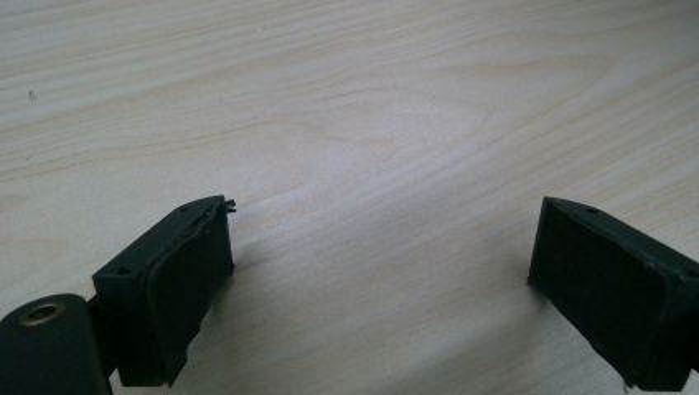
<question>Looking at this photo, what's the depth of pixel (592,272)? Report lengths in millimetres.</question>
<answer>I'd estimate 66 millimetres.</answer>
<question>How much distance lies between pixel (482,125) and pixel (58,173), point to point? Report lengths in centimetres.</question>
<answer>Approximately 14.3 centimetres.</answer>
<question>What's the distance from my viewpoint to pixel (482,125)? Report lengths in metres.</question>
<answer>0.125 metres.</answer>
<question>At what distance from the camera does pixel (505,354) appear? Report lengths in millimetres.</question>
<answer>Roughly 92 millimetres from the viewpoint.</answer>
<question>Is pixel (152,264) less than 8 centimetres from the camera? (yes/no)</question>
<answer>Yes.</answer>
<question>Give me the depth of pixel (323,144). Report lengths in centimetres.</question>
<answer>12.1 centimetres.</answer>
